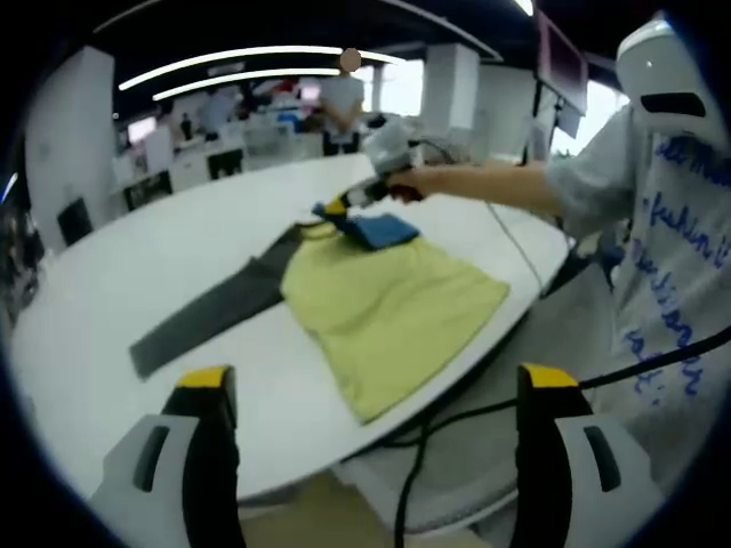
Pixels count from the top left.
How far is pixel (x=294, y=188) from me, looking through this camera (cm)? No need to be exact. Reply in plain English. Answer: Looking through the camera, pixel (x=294, y=188) is about 80 cm away.
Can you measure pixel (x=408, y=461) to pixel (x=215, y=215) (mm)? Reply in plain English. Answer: In the real scene, pixel (x=408, y=461) and pixel (x=215, y=215) are separated by 783 mm, point to point.
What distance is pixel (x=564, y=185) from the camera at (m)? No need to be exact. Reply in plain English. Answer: In this image, the depth of pixel (x=564, y=185) is roughly 0.24 m.
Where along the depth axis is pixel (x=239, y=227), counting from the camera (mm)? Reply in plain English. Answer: From where the picture was taken, pixel (x=239, y=227) is about 569 mm away.
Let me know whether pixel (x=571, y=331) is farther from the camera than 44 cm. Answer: no
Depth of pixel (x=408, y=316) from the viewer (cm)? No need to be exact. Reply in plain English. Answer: Pixel (x=408, y=316) lies at roughly 38 cm from the camera.
